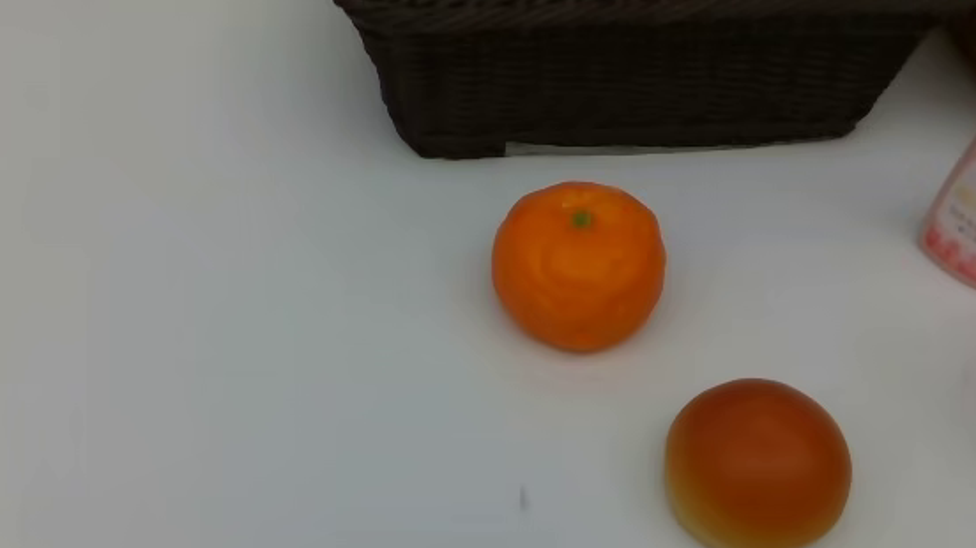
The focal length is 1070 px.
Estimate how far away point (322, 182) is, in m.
0.492
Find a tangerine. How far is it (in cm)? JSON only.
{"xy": [577, 266], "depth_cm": 41.2}
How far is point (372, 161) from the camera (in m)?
0.501
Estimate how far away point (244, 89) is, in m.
0.529
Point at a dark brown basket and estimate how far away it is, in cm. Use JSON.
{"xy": [644, 38], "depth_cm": 44.3}
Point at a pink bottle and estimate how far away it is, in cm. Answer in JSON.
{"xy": [971, 216], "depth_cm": 43.7}
